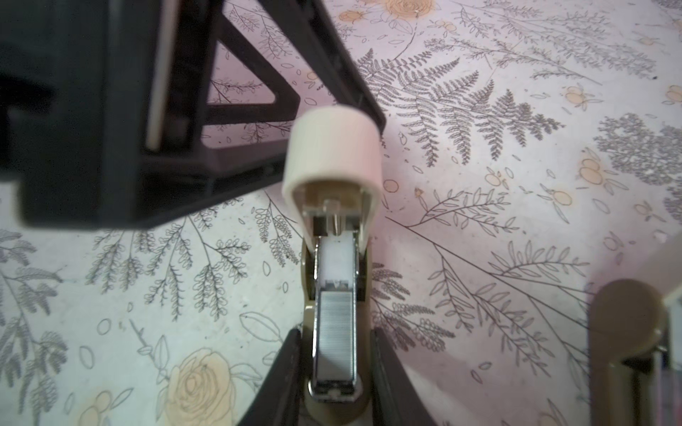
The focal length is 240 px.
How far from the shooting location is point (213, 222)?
129 mm

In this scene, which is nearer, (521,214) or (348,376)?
(348,376)

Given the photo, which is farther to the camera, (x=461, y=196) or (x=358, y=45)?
(x=358, y=45)

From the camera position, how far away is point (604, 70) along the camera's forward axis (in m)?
0.17

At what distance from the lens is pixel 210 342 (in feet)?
0.34

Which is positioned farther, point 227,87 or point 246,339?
point 227,87

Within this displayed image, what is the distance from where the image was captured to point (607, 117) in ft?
0.48

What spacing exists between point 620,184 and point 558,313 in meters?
0.08

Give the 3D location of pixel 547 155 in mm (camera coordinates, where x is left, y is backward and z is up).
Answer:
(-121, -137, 28)

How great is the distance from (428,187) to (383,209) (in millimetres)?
28

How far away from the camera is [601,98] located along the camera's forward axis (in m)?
0.15

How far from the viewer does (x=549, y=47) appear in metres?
0.18

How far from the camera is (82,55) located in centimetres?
3.4

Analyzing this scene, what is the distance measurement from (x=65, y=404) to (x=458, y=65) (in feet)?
0.91

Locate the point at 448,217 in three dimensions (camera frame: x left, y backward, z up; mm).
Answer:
(-57, -123, -5)

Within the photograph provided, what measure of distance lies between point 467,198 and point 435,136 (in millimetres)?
42

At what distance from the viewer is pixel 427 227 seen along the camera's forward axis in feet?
0.40

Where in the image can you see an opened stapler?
(332, 147)
